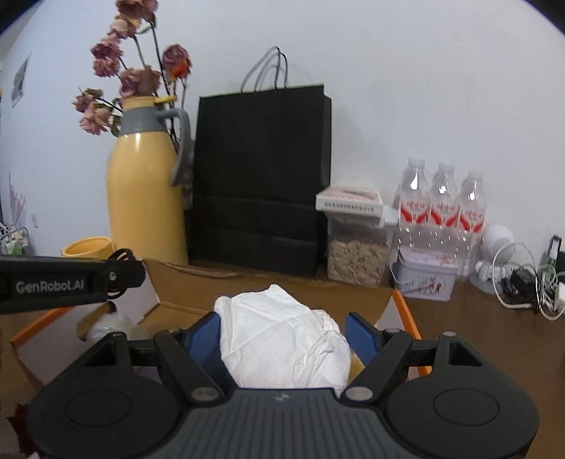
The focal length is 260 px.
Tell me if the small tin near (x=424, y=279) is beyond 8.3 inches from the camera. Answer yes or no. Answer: yes
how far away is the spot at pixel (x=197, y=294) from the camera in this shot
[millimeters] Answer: Depth: 328 millimeters.
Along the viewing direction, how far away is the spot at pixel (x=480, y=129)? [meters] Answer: About 0.374 meters from the camera.
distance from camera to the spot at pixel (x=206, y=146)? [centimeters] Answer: That's 46.0 centimeters.
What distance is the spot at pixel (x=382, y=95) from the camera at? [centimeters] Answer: About 42.1 centimeters from the camera.
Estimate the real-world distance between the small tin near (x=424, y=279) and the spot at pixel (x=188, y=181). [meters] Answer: I get 0.475 meters.
